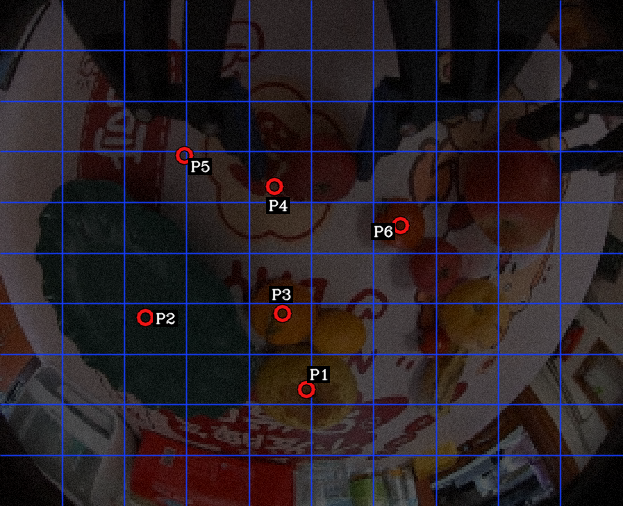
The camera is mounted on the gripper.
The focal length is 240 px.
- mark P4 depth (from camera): 12.9 cm.
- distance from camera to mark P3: 12.1 cm.
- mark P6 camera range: 11.6 cm.
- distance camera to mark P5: 12.0 cm.
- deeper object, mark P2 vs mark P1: Mark P2.
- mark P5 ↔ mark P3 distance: 10.7 cm.
